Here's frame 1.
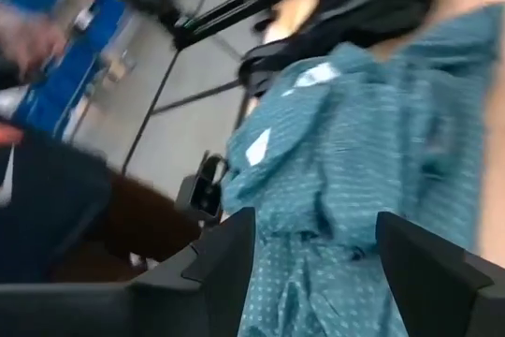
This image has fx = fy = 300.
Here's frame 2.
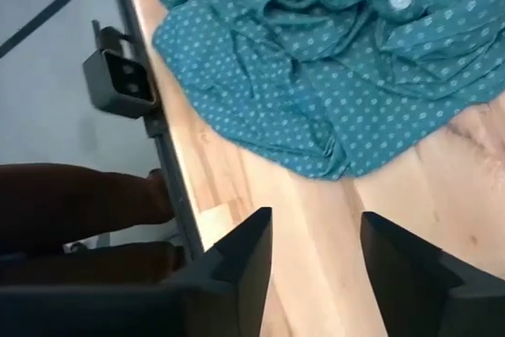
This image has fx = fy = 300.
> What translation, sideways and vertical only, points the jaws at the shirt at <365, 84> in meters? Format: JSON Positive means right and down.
{"right_m": 0.04, "down_m": -0.04}
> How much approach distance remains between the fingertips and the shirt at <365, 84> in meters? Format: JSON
{"value_m": 0.12}
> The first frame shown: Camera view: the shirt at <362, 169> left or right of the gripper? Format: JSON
{"value": "right"}
